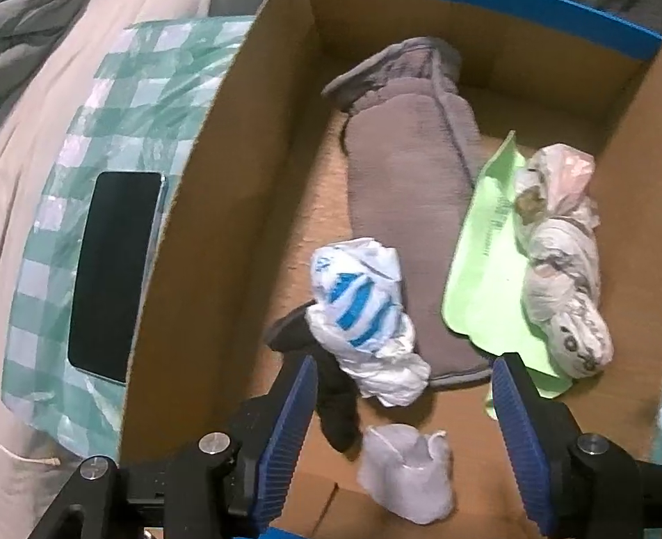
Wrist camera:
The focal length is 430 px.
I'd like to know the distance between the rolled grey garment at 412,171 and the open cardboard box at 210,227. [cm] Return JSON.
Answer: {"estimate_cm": 11.4}
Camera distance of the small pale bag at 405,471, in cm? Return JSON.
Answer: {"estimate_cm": 21.1}
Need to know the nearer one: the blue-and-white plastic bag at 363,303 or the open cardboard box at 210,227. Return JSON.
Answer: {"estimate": "blue-and-white plastic bag"}
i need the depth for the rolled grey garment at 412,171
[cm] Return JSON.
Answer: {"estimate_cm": 22.8}
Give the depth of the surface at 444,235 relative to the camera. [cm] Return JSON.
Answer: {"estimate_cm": 23.0}
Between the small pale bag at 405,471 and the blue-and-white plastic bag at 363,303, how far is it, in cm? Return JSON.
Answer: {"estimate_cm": 9.8}
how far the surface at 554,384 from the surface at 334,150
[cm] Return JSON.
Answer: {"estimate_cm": 21.7}
